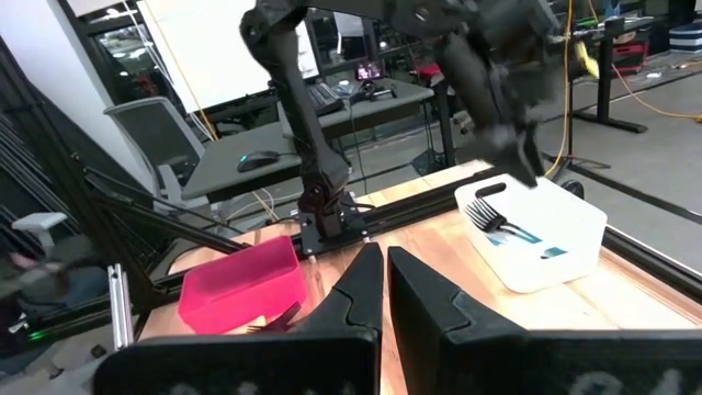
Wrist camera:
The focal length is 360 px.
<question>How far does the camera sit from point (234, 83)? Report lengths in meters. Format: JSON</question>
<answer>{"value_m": 3.149}</answer>
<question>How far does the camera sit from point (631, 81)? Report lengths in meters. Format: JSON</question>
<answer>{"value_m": 3.649}</answer>
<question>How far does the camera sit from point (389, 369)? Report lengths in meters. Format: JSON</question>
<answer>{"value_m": 0.420}</answer>
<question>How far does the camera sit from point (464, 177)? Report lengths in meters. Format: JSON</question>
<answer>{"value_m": 0.799}</answer>
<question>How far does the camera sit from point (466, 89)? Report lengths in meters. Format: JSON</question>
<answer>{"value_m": 0.428}</answer>
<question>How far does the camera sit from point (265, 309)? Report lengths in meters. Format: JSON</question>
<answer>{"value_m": 0.541}</answer>
